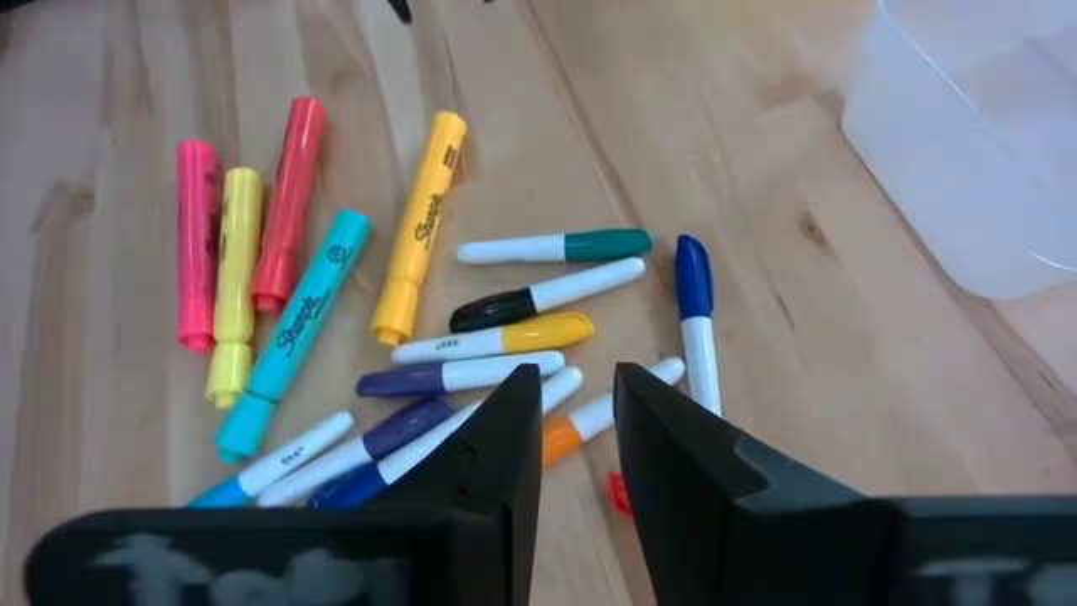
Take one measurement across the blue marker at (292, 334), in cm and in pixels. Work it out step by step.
Real size ≈ 12.2 cm
Endpoints: (226, 462), (356, 213)
Size in pixels = √((356 − 226)² + (462 − 213)²) = 281 px
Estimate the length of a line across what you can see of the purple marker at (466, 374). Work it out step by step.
Real size ≈ 8.8 cm
Endpoints: (356, 386), (564, 365)
Size in pixels = √((564 − 356)² + (386 − 365)²) = 209 px
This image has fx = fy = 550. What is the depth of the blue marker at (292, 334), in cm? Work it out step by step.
Depth = focal length × real size ÷ size in pixels = 550 × 12.2 ÷ 281 = 23.9 cm
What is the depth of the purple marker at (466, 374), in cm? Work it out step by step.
Depth = focal length × real size ÷ size in pixels = 550 × 8.8 ÷ 209 = 23.2 cm
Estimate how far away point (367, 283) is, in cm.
26.3
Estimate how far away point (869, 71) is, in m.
0.223
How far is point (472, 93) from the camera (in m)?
0.300
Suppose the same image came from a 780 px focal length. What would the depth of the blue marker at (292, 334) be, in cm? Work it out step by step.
Depth = focal length × real size ÷ size in pixels = 780 × 12.2 ÷ 281 = 33.9 cm
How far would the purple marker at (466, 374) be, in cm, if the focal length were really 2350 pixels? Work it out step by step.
Depth = focal length × real size ÷ size in pixels = 2350 × 8.8 ÷ 209 = 98.9 cm
